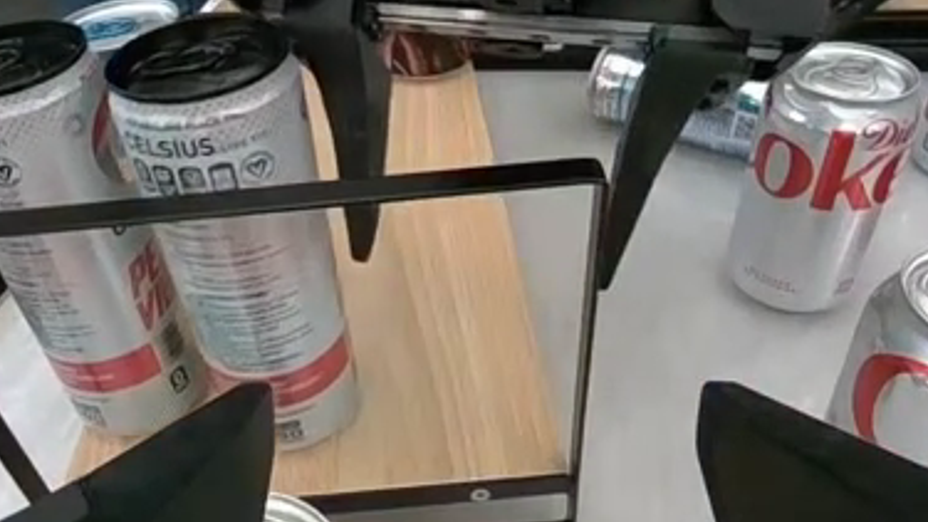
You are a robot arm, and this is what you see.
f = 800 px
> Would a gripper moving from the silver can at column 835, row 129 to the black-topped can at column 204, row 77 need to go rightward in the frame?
no
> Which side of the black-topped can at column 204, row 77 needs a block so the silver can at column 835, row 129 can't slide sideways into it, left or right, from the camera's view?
right
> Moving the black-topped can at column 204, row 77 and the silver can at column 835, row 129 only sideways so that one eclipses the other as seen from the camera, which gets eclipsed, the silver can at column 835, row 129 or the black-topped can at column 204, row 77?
the silver can
